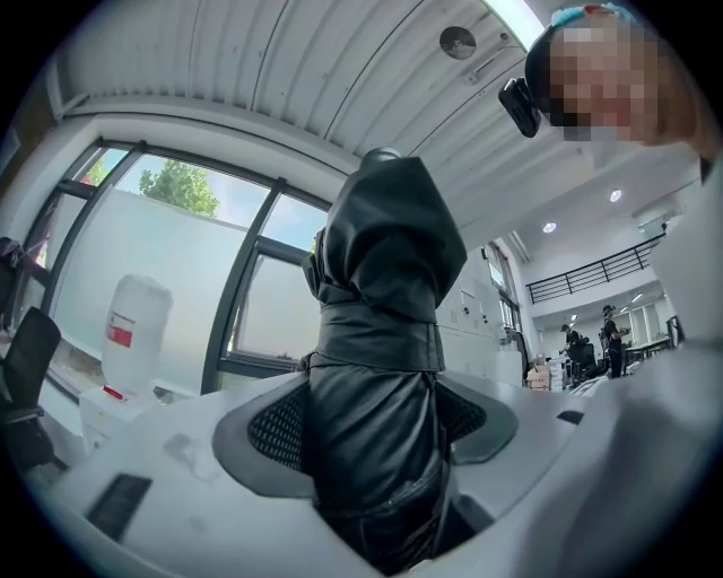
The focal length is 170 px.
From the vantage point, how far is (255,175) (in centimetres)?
120.1

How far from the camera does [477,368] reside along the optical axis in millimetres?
896

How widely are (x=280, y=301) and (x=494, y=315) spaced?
174.4 centimetres

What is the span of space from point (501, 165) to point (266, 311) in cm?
244.4

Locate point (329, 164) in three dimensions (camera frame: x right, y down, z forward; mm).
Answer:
(-307, -1080, 1274)

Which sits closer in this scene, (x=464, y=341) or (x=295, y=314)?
(x=464, y=341)

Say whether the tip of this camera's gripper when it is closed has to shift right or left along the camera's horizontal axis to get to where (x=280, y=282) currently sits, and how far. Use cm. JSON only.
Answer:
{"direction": "left", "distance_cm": 64.6}

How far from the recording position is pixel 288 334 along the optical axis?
3.960 ft

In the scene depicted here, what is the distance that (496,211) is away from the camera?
1.656m

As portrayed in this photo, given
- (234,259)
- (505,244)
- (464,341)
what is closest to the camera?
(464,341)

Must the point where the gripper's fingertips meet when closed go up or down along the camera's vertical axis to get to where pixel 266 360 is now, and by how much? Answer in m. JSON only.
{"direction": "down", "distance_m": 0.403}

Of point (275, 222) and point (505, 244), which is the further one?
point (505, 244)

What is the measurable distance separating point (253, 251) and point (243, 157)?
885 mm

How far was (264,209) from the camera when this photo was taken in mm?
1137

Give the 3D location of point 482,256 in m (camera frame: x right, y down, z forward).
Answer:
(2.180, -0.584, 2.759)

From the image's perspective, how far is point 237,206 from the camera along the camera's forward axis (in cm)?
109.5

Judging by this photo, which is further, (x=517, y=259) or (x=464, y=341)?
(x=517, y=259)

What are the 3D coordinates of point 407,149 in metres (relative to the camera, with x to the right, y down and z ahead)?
(0.378, -1.237, 1.247)

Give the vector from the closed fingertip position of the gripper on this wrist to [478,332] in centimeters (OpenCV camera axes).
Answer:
(75.6, 24.4, 89.5)

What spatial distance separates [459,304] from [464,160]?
138.2 cm

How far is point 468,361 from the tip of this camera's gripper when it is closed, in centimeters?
102.0

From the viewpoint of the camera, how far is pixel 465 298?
3.349 ft

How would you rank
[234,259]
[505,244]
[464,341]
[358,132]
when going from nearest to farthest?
[464,341]
[234,259]
[358,132]
[505,244]

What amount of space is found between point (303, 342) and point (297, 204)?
122.8 centimetres

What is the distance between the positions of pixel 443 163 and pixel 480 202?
72.4 cm

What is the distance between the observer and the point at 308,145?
110.1cm

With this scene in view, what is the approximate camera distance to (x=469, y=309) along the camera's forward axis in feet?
3.316
